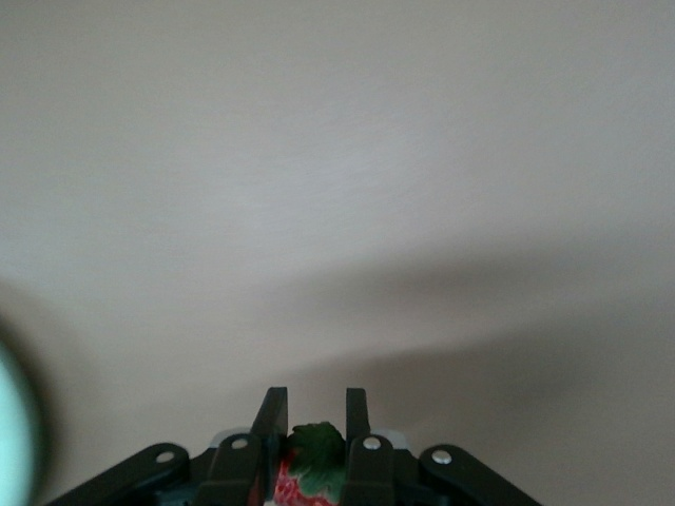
Pixel (300, 438) sits 0.148 m from the camera.
Along the camera's viewing axis, pixel (274, 441) is 0.134 m out.
In this image, the depth of pixel (436, 272) is roughly 0.230 m.
